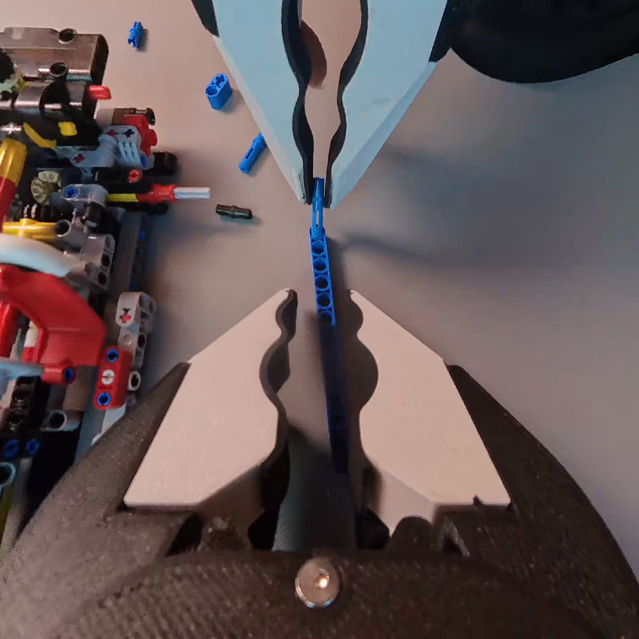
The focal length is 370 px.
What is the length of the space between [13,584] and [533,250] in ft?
0.623

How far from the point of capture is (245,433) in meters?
0.076

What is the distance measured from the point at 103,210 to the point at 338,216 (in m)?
0.099

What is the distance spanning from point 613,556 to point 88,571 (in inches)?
3.11

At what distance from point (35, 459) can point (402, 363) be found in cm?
13.8

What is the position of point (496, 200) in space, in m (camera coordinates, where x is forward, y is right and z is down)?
(0.171, 0.081, -0.055)

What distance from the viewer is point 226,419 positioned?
79 mm

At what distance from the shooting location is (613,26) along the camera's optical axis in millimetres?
174

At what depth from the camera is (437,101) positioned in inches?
7.38

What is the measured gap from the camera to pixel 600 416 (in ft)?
0.468

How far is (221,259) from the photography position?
0.556ft

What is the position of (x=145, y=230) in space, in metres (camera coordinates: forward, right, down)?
(0.170, -0.079, -0.040)

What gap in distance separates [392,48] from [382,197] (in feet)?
0.245

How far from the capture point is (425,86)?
0.191m

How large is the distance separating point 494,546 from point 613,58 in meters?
0.238

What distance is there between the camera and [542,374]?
0.486 feet

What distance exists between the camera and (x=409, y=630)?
0.045 metres

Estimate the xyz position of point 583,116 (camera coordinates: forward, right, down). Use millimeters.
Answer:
(181, 127, -98)
